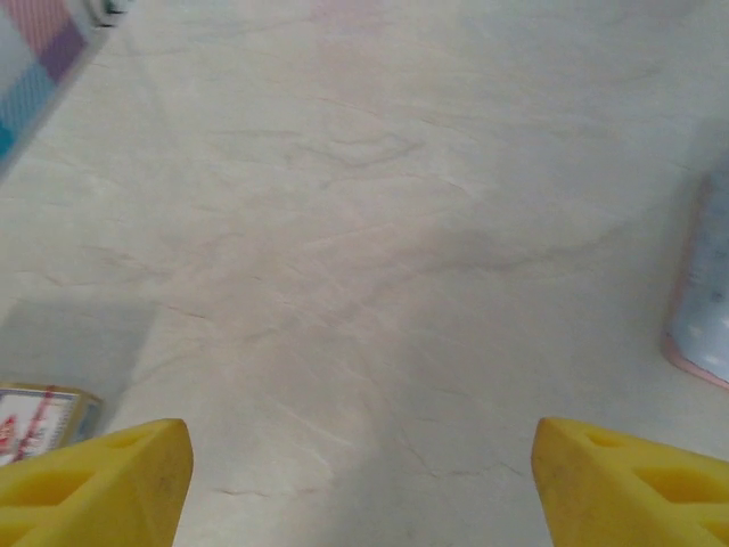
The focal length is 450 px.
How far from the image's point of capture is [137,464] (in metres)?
0.07

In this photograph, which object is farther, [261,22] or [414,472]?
[261,22]

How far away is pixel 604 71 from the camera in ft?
1.27

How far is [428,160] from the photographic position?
13.17 inches

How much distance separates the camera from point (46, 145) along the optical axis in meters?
0.37

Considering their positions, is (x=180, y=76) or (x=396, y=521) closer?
(x=396, y=521)

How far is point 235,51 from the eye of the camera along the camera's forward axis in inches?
16.99

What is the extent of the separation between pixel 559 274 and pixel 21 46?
0.55m

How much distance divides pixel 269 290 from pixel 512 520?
7.04 inches

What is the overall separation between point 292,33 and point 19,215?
295mm

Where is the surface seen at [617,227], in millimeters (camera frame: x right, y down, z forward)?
(171, -31, 292)

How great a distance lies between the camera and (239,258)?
293 mm

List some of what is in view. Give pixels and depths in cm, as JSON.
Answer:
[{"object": "small printed box", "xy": [40, 416], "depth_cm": 22.1}]

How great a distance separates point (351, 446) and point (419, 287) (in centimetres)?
10.1

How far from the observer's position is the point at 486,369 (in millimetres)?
243

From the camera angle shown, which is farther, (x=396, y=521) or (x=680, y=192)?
(x=680, y=192)

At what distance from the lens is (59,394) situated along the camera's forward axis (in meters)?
0.23

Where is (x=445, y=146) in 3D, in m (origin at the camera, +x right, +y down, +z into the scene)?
(0.067, -0.099, 0.343)
